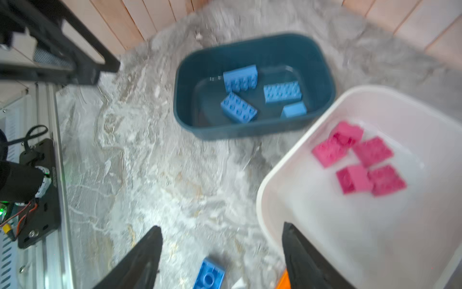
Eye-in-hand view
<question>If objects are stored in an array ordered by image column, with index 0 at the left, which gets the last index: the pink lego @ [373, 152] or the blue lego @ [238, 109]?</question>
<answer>the pink lego</answer>
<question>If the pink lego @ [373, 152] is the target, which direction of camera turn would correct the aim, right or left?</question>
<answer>right</answer>
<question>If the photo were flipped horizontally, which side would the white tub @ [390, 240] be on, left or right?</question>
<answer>left</answer>
